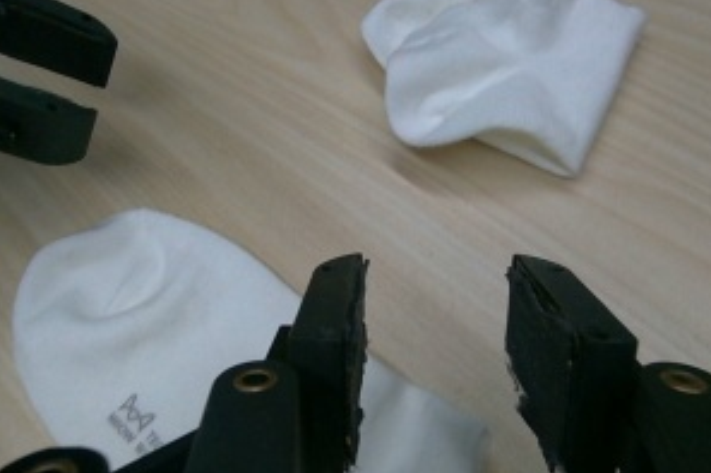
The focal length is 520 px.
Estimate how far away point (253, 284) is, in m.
0.173
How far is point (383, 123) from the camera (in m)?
0.202
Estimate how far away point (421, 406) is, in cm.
14.9
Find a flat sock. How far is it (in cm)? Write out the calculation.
Position in the image: (508, 68)
Endpoints: (364, 34), (618, 87)
Size in the image = sqrt((618 - 364)^2 + (87 - 34)^2) = 259 px
Actual size: about 10.0 cm
Distance from the camera = focal length * actual size / size in the image = 520 * 10.0 / 259 = 20.1 cm
